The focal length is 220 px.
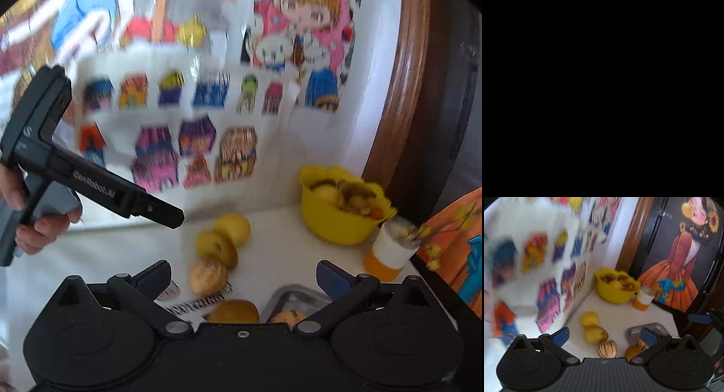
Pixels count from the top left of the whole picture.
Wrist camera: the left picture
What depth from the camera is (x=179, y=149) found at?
1.029ft

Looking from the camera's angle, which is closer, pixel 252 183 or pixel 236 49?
pixel 236 49

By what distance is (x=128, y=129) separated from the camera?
0.866 ft

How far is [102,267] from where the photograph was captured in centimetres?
27.6

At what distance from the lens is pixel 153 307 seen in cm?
6.3

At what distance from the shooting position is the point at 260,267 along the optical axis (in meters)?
0.34

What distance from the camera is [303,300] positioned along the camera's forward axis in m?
0.29

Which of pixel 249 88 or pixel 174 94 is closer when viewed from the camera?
pixel 174 94

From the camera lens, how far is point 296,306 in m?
0.29

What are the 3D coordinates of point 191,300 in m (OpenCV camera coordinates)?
(-0.068, 0.121, 0.275)

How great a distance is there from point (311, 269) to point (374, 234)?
0.699 feet

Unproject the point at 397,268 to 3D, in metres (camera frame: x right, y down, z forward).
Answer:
(0.263, 0.101, 0.308)

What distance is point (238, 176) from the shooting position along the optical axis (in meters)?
0.39

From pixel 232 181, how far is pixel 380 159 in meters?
0.33

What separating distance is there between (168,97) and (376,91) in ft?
1.44

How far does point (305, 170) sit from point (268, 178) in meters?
0.09

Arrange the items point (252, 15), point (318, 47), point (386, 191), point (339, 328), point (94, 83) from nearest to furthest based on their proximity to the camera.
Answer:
point (339, 328), point (94, 83), point (252, 15), point (318, 47), point (386, 191)
